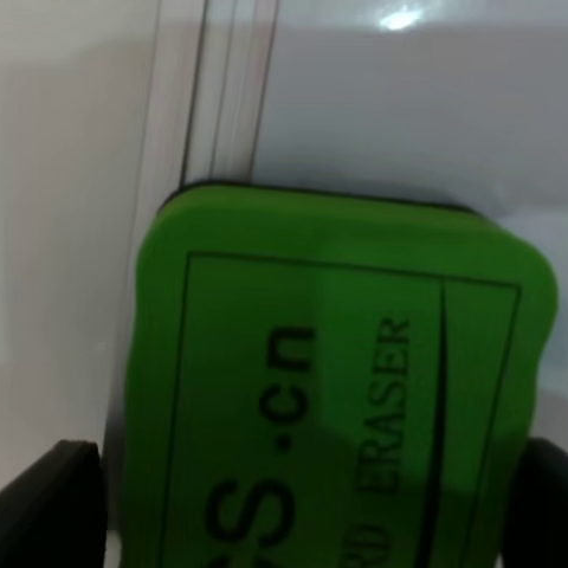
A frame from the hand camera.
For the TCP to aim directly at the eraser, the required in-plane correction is 0.2 inches to the right and 1.0 inches up.
